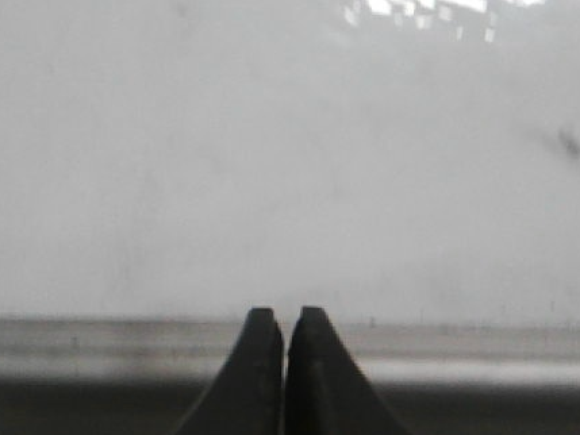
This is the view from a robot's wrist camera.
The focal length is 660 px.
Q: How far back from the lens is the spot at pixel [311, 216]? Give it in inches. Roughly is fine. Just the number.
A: 9
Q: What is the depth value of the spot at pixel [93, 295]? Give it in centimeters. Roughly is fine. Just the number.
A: 22
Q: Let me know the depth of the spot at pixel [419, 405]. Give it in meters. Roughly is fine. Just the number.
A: 0.21
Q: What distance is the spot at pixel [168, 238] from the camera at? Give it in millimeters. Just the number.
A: 225
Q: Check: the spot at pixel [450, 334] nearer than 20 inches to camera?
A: Yes
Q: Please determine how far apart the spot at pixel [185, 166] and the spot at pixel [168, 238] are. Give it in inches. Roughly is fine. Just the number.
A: 1
